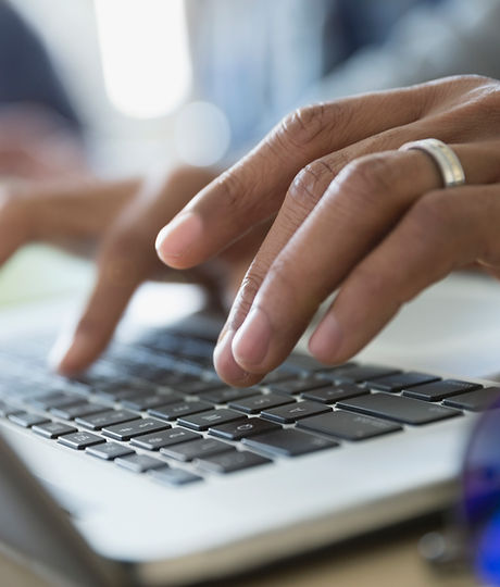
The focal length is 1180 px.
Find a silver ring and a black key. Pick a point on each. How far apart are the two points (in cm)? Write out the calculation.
Silver ring: at (440, 160), depth ≈ 33.7 cm
Black key: at (398, 409), depth ≈ 33.3 cm
Offset in the image plane ≈ 7.2 cm
Depth offset = 33.7 - 33.3 = 0.4 cm
Distance = sqrt(offset in the image plane^2 + depth offset^2) = sqrt(7.2^2 + 0.4^2) = 7.2 cm
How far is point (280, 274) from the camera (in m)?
0.329
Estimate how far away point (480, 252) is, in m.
0.324
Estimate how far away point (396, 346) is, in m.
0.466
